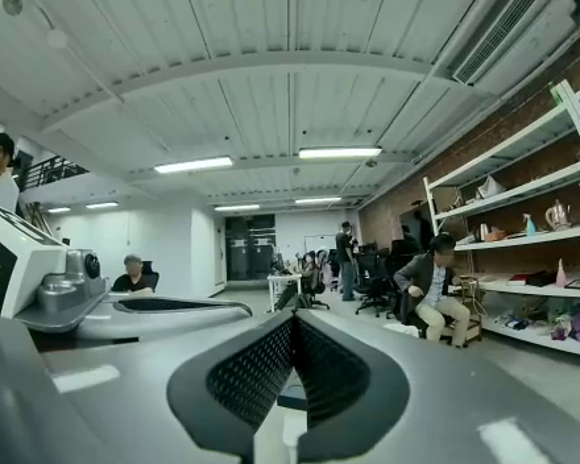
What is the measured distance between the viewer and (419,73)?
4.356 feet

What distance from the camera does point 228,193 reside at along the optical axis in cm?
523.4

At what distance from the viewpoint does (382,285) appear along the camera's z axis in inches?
120.75

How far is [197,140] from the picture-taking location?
267.3cm

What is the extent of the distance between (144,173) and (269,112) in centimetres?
288.7

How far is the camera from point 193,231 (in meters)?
4.60

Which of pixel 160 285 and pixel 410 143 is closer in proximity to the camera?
pixel 410 143

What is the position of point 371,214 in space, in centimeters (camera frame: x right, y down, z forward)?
(246.2, -52.1, 576.6)

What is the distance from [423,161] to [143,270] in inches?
178.73

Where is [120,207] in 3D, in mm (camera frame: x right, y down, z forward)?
(-4706, -589, 4586)

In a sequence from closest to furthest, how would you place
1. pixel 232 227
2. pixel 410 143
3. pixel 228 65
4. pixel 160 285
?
1. pixel 228 65
2. pixel 410 143
3. pixel 160 285
4. pixel 232 227

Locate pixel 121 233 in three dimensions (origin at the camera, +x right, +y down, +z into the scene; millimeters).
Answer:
(-4516, 132, 4500)

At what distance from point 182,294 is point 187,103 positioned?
405.7 cm

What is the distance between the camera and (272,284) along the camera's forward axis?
11.305 feet

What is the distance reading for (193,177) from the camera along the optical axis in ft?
13.11

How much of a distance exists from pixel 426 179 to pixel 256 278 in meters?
4.65

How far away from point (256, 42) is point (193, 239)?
13.987 feet

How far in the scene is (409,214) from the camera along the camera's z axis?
3.13 m

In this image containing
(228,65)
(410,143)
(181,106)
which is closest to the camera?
(228,65)

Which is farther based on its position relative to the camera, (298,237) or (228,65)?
(298,237)

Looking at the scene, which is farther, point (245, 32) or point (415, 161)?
point (415, 161)

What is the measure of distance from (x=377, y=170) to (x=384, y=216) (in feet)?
4.36

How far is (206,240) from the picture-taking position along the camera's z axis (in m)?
5.25
